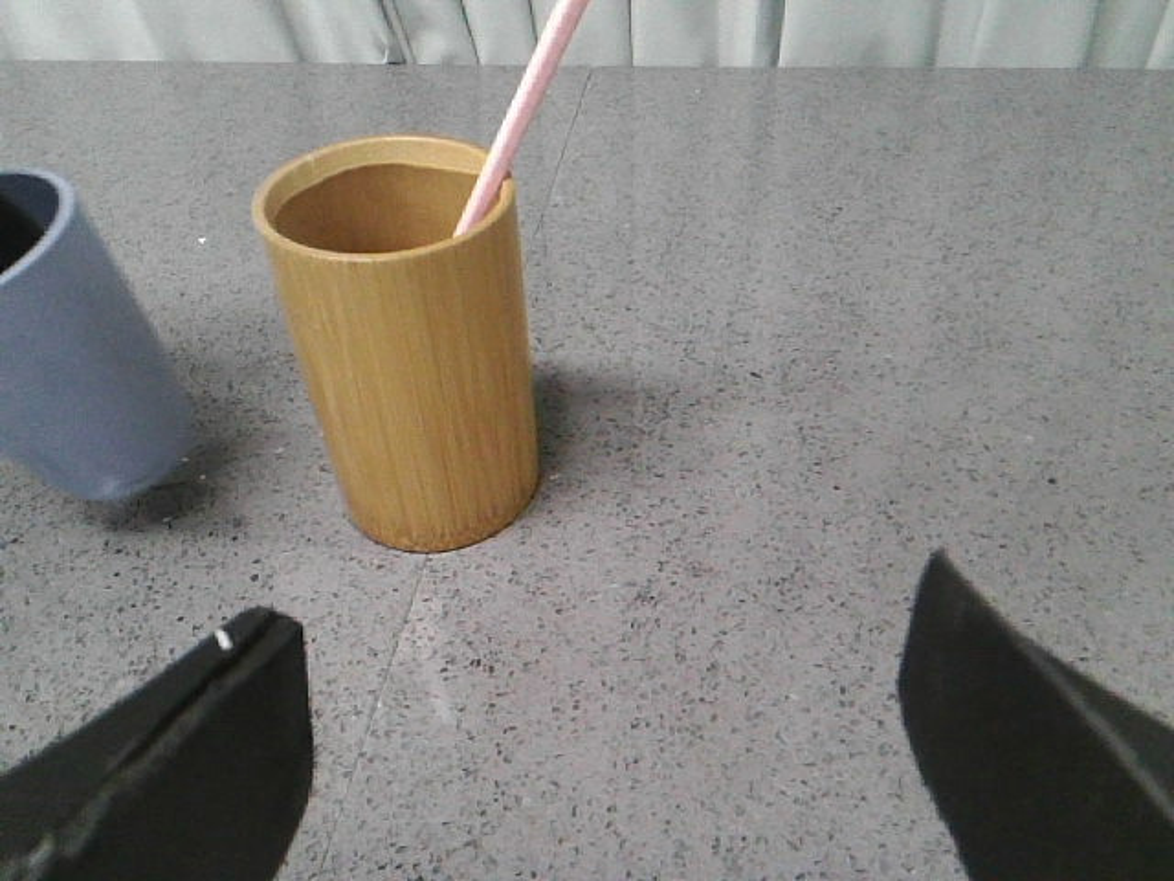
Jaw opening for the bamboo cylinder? Approximately 7.7 centimeters
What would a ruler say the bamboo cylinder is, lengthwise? Approximately 14.8 centimeters
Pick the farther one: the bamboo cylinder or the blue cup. The blue cup
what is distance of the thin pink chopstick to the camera Approximately 28.5 centimeters
